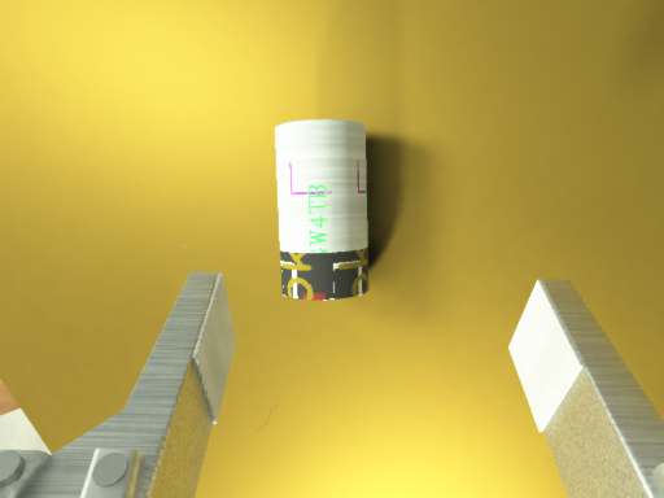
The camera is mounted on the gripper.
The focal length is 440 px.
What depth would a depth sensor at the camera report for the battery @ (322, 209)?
5.8 inches
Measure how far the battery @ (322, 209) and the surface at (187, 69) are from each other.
4.6 inches
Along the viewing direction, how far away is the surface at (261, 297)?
8.0 inches
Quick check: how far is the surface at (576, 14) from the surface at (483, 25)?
1.1 inches
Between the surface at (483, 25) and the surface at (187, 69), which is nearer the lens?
The surface at (483, 25)
